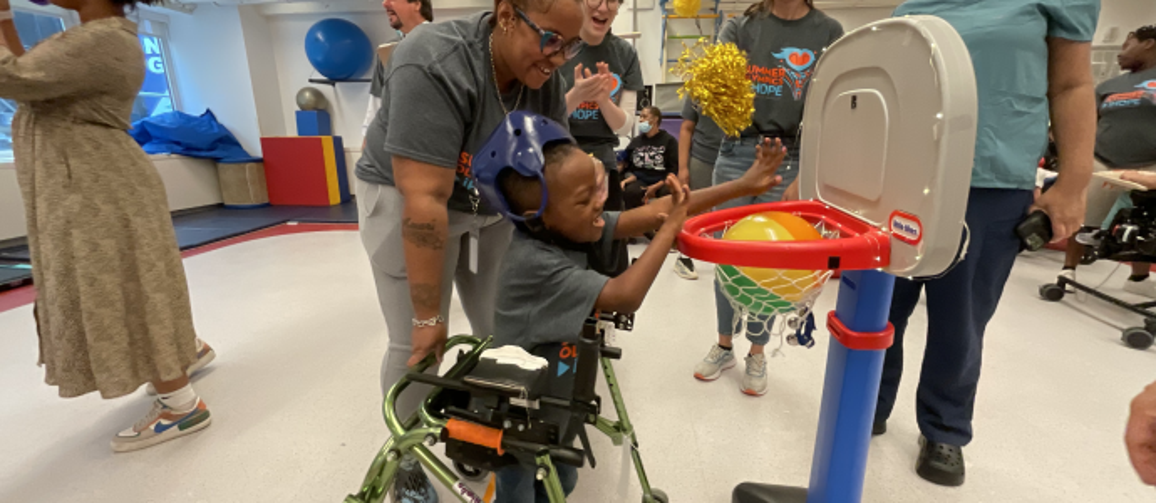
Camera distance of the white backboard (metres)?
Around 0.94 meters.
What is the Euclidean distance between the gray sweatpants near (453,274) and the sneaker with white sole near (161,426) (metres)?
Around 1.02 meters, point to point.
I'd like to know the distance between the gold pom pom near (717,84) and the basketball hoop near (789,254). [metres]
Looks like 0.81 meters.
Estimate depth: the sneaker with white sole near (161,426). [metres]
That's 1.72 meters.
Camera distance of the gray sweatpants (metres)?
It's roughly 1.42 meters from the lens.
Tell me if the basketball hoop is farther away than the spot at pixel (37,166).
no
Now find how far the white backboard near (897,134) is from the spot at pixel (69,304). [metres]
Estimated: 1.87 meters.
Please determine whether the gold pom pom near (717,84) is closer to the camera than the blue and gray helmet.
no
